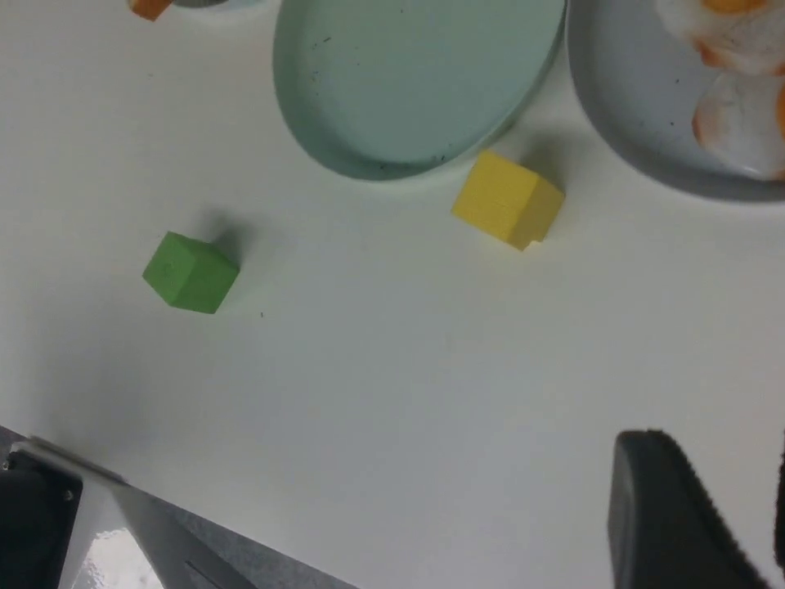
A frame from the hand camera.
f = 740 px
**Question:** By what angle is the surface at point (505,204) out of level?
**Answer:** 1 degree

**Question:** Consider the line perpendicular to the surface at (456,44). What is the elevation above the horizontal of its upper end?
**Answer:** 90 degrees

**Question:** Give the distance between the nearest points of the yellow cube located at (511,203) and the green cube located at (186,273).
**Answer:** 0.17 m

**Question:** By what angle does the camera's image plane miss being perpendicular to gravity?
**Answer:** 34 degrees

